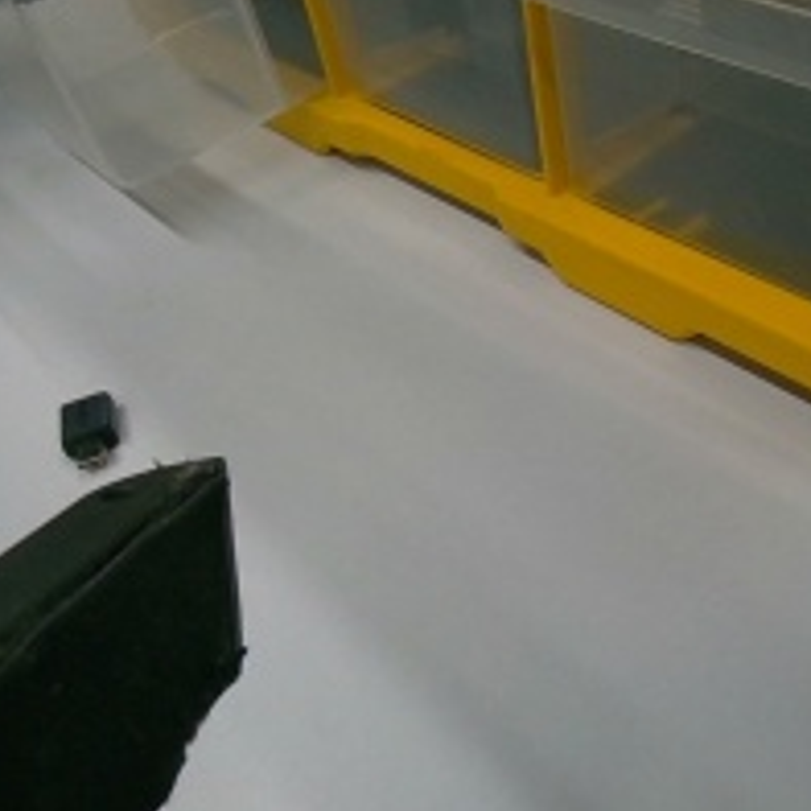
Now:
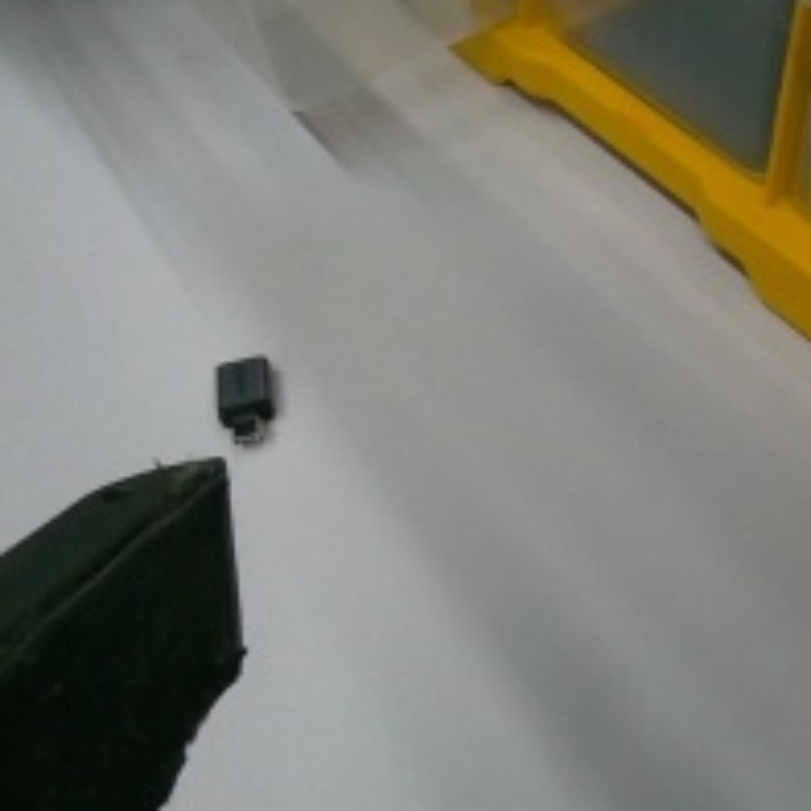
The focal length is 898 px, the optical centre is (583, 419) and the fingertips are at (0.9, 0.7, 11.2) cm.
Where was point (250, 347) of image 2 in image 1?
[93, 386]
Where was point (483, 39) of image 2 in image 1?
[299, 112]
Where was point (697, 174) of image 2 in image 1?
[488, 183]
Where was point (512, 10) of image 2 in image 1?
[322, 85]
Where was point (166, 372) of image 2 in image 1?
[13, 424]
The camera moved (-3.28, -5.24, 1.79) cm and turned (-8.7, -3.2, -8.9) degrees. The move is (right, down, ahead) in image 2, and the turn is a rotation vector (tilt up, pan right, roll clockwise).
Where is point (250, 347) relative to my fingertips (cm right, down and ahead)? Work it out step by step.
Match in image 1: (93, 386)
Lens distortion: small
Corrected for the turn = (93, 386) rotated by (8.7, 3.2, 8.9) degrees = (167, 179)
Shift in y = 179 - 347 = -168 px
Pixels from centre = 179 - 419 = -240 px
Depth = (focal length · move down - pixels from centre · move ahead) / shift = (898 · (-5.24) - (-240) · 1.79) / (-168) = (-4705.52 - (-429.6)) / (-168) = -4275.92 / (-168) = 25.5 cm
Right of the camera = (x - centre x) · depth / focal length = (250 - 583) · 25.5 / 898 = -9.5 cm
Down from the camera = (y - centre y) · depth / focal length = (347 - 419) · 25.5 / 898 = -2.0 cm
Offset = (right, down, depth) - fingertips = (-9.5, -2.0, 25.5) - (0.9, 0.7, 11.2) = (-10.4, -2.7, 14.3) cm
Is that point where the fingertips would close? no
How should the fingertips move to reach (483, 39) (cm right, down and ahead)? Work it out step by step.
Match in image 1: (299, 112)
Lens distortion: small
Corrected for the turn = (299, 112) rotated by (8.7, 3.2, 8.9) degrees = (400, -83)
Shift in y = -83 - 39 = -122 px
Pixels from centre = -83 - 419 = -502 px
Depth = (focal length · move down - pixels from centre · move ahead) / shift = (898 · (-5.24) - (-502) · 1.79) / (-122) = (-4705.52 - (-898.58)) / (-122) = -3806.94 / (-122) = 31.2 cm
Right of the camera = (x - centre x) · depth / focal length = (483 - 583) · 31.2 / 898 = -3.5 cm
Down from the camera = (y - centre y) · depth / focal length = (39 - 419) · 31.2 / 898 = -13.2 cm
Offset = (right, down, depth) - fingertips = (-3.5, -13.2, 31.2) - (0.9, 0.7, 11.2) = (-4.4, -13.9, 20.0) cm
Is that point where the fingertips would close? no
